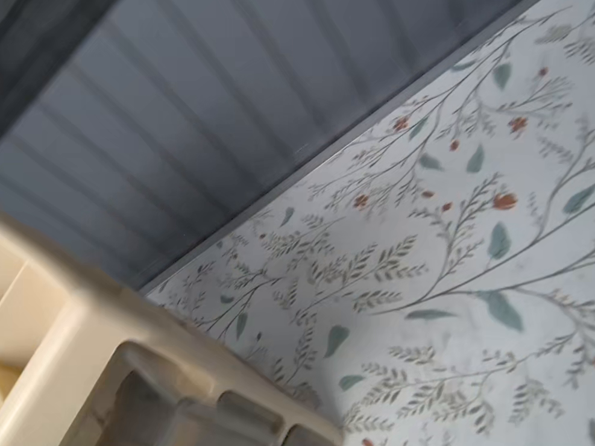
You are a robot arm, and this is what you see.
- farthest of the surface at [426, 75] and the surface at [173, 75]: The surface at [426, 75].
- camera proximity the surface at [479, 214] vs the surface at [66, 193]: The surface at [479, 214].
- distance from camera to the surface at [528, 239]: 349 mm.
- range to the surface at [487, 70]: 458 mm.
